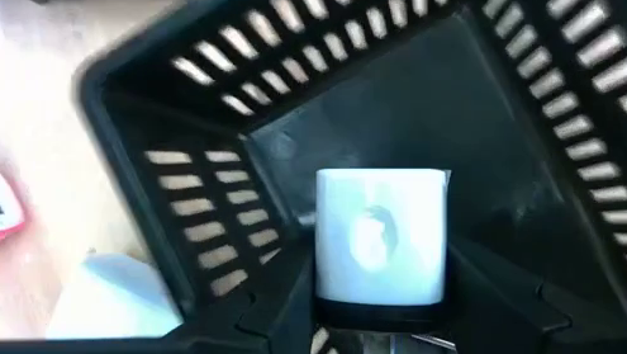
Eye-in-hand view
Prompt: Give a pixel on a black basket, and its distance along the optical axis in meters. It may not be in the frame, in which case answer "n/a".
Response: (x=452, y=123), 0.128 m

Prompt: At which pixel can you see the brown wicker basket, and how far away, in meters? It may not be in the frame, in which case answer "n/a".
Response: n/a

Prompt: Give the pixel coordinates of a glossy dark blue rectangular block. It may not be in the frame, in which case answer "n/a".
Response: n/a

